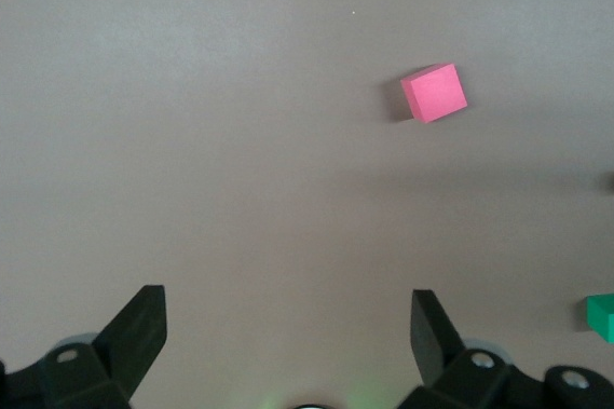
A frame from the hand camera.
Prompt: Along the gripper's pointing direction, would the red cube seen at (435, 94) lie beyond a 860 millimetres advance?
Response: No.

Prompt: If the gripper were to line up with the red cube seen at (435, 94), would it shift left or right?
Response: Right.

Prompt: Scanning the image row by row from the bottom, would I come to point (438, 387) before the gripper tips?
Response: Yes.

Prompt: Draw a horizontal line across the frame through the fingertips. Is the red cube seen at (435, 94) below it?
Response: No.

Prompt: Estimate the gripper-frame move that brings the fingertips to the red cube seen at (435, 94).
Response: Right by 164 millimetres; up by 106 millimetres; forward by 383 millimetres.

